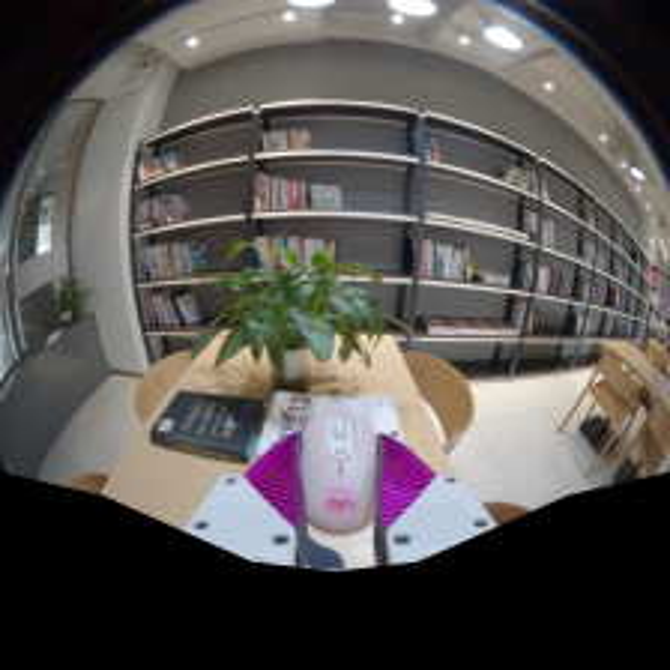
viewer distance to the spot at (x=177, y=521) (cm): 28.5
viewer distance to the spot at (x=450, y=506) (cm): 7.4
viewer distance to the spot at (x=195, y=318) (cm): 200.6
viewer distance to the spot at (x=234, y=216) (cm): 153.1
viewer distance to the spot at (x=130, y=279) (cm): 163.1
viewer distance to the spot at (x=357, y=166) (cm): 165.8
